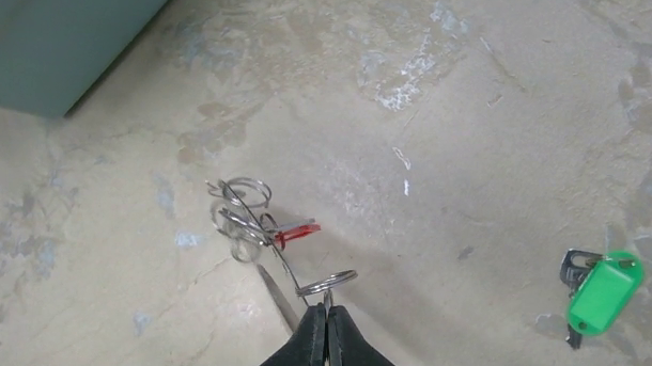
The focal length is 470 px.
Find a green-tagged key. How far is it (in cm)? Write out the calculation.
Location: (612, 281)
Edge pixels: (574, 329), (628, 253)
Span in pixels = sqrt((628 - 574)**2 + (329 - 253)**2) = 93 px
True span ~ 4.9 cm
Depth = focal length * true span / span in pixels = 470 * 4.9 / 93 = 24.8 cm
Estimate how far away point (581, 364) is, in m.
0.245
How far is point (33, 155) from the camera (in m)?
0.393
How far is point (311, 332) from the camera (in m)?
0.109
